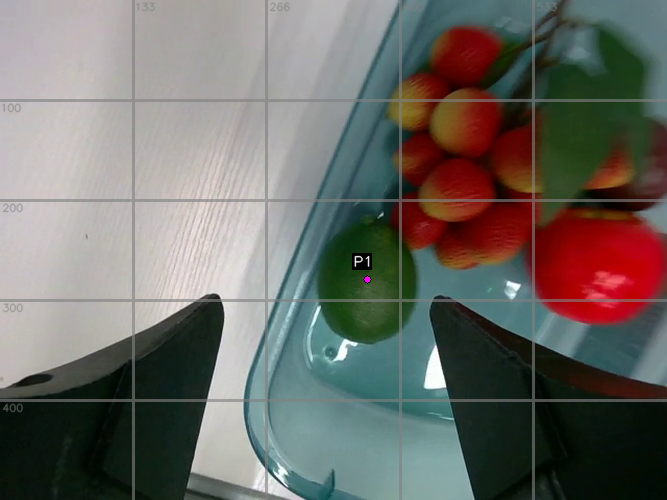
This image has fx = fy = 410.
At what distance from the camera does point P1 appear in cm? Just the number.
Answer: 24.8
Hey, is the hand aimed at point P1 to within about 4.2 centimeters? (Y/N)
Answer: N
